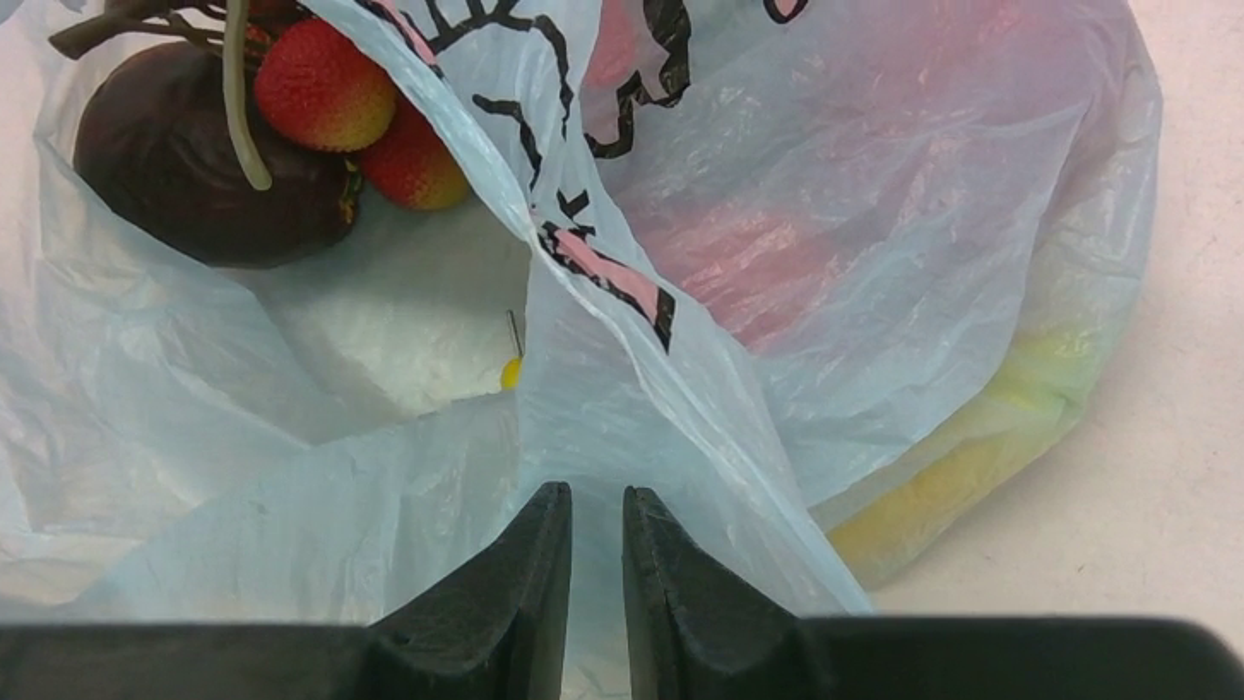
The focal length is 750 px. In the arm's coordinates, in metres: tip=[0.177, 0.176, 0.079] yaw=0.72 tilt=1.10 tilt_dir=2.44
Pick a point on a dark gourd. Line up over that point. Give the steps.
Dark gourd: pixel (206, 163)
Spot straight below the gripper: (593, 500)
Error right in the image ≈ -0.129 m
Error up in the image ≈ 0.106 m
Image right, in the arm's axes = (cos(yaw), sin(yaw)) = (cos(0.72), sin(0.72)) = (0.752, 0.659)
Image up, in the arm's axes = (-sin(yaw), cos(yaw)) = (-0.659, 0.752)
Move = error right * image right + error up * image up = -0.129 * (0.752, 0.659) + 0.106 * (-0.659, 0.752) = (-0.167, -0.005) m
New position = tip + move = (0.177, 0.176) + (-0.167, -0.005) = (0.010, 0.171) m
Distance to move = sqrt((-0.167)^2 + (-0.005)^2) = 0.167 m
Lined up before moving (within 0.02 m)? 0.167 >= 0.02, so no
